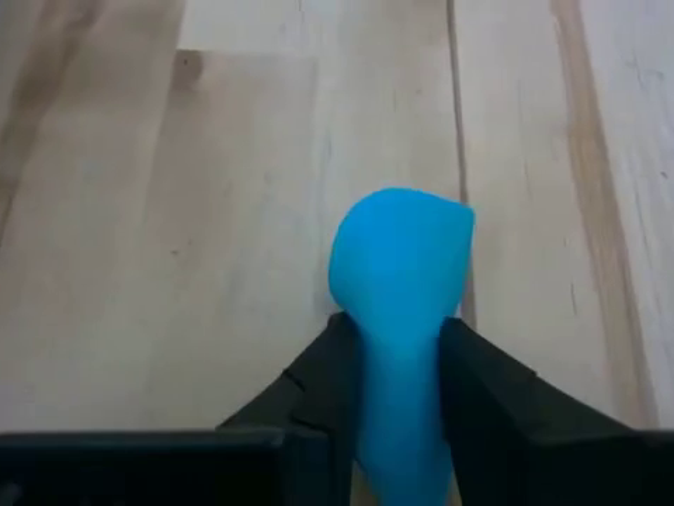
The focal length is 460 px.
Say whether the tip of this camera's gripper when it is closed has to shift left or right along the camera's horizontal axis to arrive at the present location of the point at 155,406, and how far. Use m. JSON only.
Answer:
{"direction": "left", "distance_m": 0.058}

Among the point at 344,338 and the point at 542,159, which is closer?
the point at 344,338

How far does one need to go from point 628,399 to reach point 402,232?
75mm

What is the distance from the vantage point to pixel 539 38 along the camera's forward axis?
0.14 metres

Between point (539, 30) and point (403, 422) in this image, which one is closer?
point (403, 422)

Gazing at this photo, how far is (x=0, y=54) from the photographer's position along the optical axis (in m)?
0.13

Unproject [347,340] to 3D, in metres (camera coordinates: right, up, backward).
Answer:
(0.002, -0.018, -0.092)

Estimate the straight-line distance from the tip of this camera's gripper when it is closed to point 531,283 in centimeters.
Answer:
4.2

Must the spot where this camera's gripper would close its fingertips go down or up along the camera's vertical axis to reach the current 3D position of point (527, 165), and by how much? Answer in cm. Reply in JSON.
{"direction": "up", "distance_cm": 4.6}

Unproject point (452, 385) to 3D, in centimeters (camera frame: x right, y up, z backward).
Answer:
(2.2, -2.6, -8.7)

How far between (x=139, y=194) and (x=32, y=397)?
0.06m

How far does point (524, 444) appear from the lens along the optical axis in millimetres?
59

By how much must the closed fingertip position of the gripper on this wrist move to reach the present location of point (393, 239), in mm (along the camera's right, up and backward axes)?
(-1, 23, 6)

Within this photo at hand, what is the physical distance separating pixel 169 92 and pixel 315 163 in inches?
1.85

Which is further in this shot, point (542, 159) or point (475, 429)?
point (542, 159)

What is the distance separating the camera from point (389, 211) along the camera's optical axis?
4.14 inches

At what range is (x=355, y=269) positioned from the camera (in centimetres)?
10.3

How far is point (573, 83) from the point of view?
138 mm

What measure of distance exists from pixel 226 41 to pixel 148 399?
0.10 meters

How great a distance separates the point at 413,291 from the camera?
101 millimetres

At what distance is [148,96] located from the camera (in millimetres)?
131

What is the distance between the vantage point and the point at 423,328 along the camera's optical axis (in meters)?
0.10

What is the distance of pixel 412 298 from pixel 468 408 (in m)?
0.03

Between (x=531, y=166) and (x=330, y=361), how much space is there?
88 mm

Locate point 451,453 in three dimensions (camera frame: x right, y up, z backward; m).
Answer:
(0.023, -0.040, -0.089)
